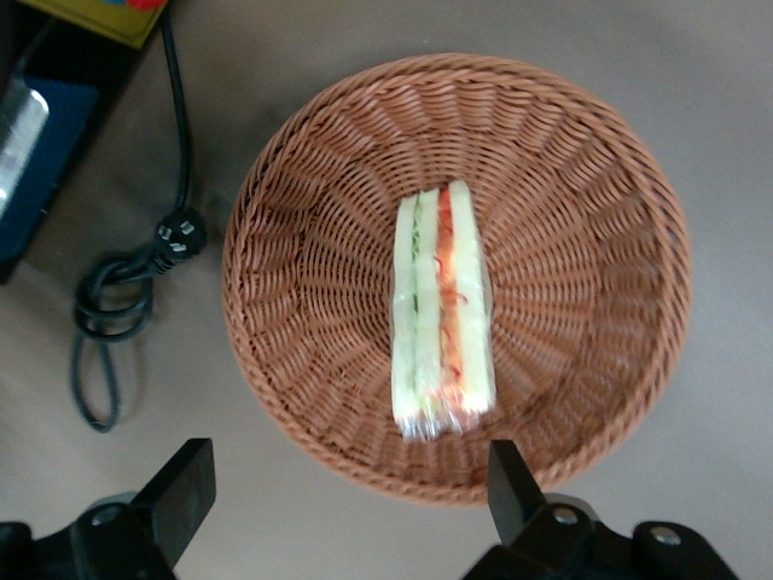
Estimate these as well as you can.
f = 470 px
<question>Is the statement 'the sandwich is to the left of the gripper, as the camera sees it' false or true?
A) true
B) false</question>
<answer>B) false</answer>
<question>If the image were mistakenly rotated 180 degrees, which side of centre would the plug land on, right or left?
A) left
B) right</question>
<answer>B) right</answer>
<question>Would an on-camera flash light the sandwich less strongly than the plug?
A) no
B) yes</question>
<answer>A) no</answer>
<question>Should someone push the sandwich leftward, as the camera sees it, to bring it within the gripper's reach?
A) yes
B) no</question>
<answer>A) yes</answer>
<question>Would the sandwich need a longer hook than the plug to pull it in to the camera?
A) yes
B) no</question>
<answer>B) no</answer>
